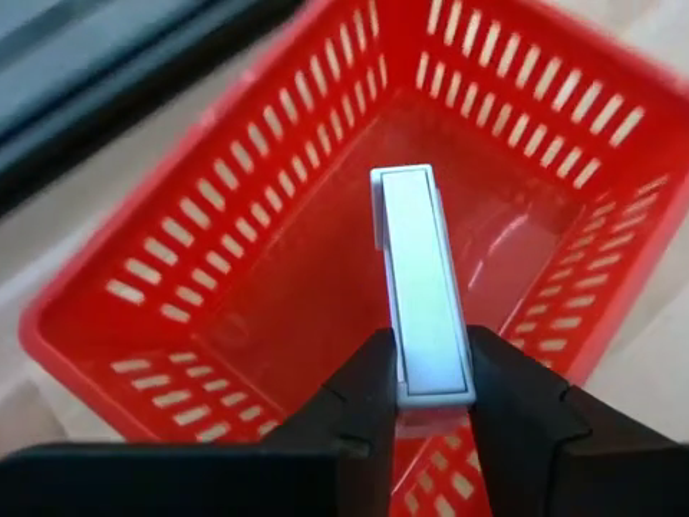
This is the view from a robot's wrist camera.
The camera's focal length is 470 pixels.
The distance from the surface at 602,454 to the surface at 368,371 is 41 mm.
The range from the camera to the surface at 491,197 is 168 mm.
Of the surface at 602,454 and the surface at 401,285, the lower depth value goes to the surface at 602,454.
Looking at the surface at 368,371 and the surface at 203,384, the one further back is the surface at 203,384.
Checking the surface at 490,84 against the surface at 27,229, the one with less depth is the surface at 490,84.
